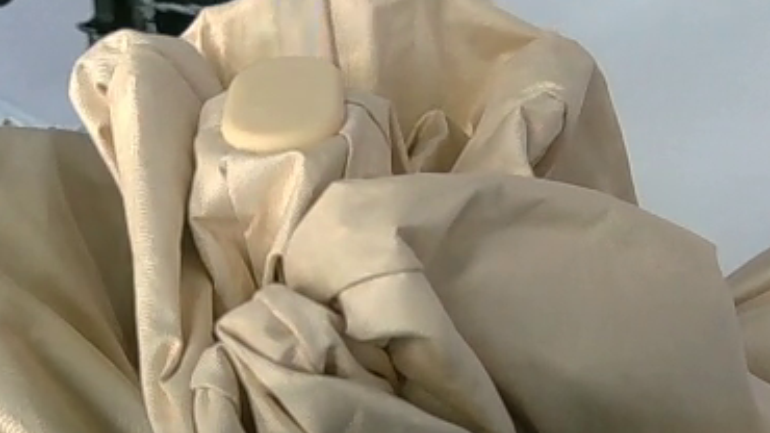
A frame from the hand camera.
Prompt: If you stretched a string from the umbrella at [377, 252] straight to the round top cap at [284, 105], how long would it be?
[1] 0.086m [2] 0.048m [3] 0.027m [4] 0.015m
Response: 3

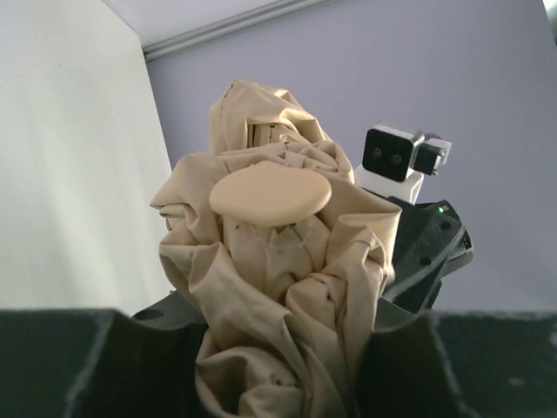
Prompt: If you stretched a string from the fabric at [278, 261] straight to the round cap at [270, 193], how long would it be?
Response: 0.017m

